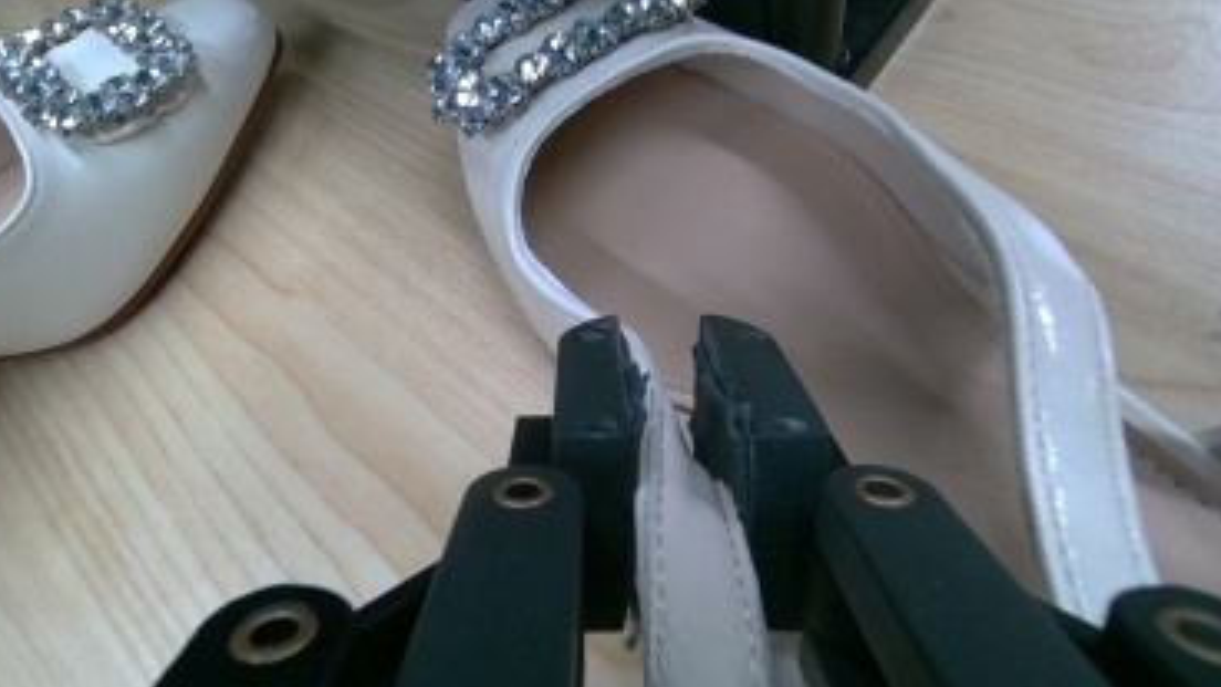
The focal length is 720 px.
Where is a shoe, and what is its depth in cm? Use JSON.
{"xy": [64, 170], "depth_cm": 17.2}
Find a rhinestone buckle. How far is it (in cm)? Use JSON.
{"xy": [104, 114], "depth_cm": 17.2}
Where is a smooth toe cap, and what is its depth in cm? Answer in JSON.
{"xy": [68, 257], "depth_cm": 17.7}
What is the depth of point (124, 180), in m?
0.180
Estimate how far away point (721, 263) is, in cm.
16.2
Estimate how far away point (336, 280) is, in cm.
19.1
